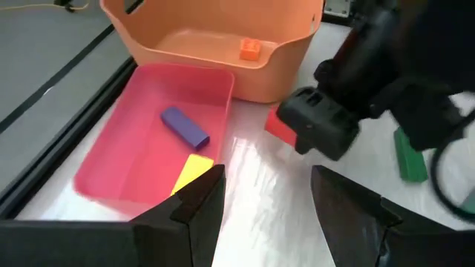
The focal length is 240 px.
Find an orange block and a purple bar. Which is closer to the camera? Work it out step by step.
Orange block: at (250, 49), depth ≈ 40.6 cm
Purple bar: at (186, 126), depth ≈ 31.2 cm
Depths: 31.2 < 40.6
Closer to the camera: purple bar
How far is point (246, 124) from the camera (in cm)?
33.8
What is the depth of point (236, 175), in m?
0.294
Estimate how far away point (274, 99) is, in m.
0.347
